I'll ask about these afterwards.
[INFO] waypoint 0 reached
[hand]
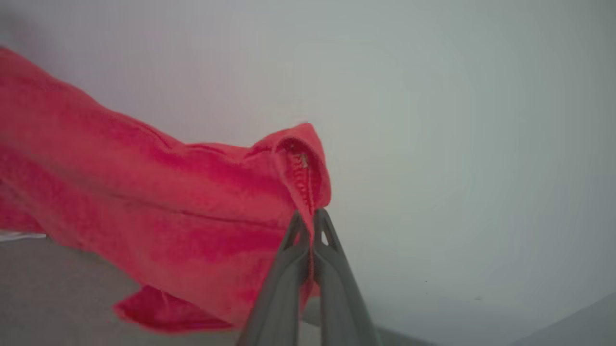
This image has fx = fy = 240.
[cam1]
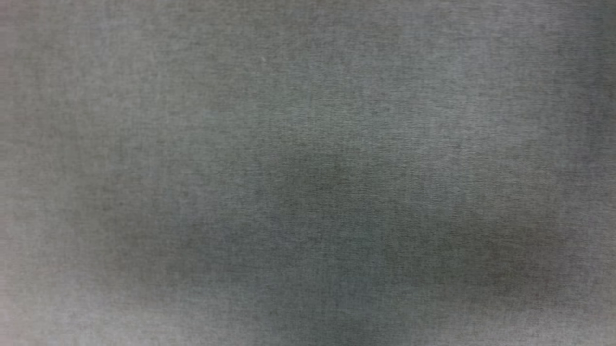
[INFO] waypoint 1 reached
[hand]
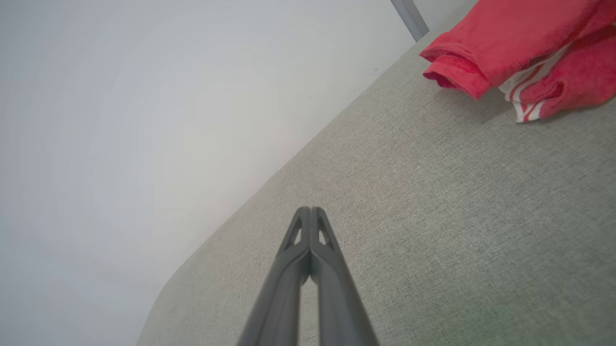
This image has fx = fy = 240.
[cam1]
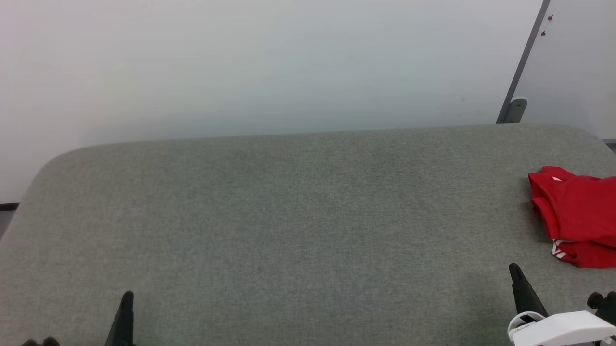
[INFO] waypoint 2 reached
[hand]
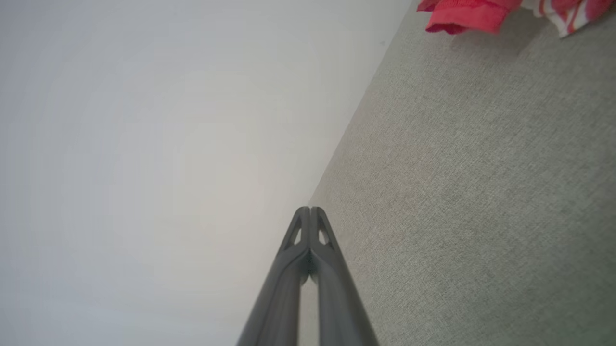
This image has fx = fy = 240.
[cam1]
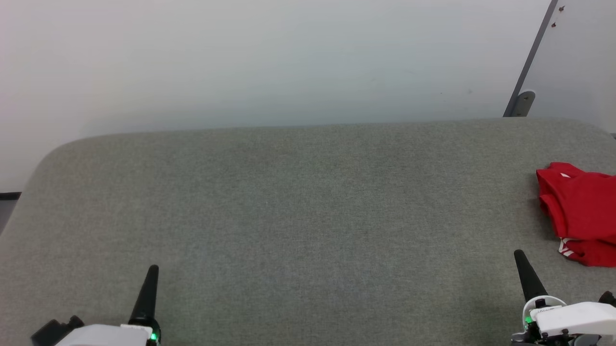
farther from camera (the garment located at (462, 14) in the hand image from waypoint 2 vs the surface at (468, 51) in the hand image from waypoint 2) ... surface at (468, 51) in the hand image from waypoint 2
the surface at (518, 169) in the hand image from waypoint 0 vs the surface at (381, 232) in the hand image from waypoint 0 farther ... surface at (381, 232) in the hand image from waypoint 0
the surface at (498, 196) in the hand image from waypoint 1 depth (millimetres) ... 154
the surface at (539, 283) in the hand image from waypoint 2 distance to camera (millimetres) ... 113
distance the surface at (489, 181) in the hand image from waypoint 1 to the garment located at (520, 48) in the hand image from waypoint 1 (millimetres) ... 87
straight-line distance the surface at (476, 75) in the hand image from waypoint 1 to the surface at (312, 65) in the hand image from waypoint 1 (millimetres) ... 423
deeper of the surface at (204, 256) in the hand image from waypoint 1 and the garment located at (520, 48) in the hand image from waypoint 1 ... surface at (204, 256) in the hand image from waypoint 1
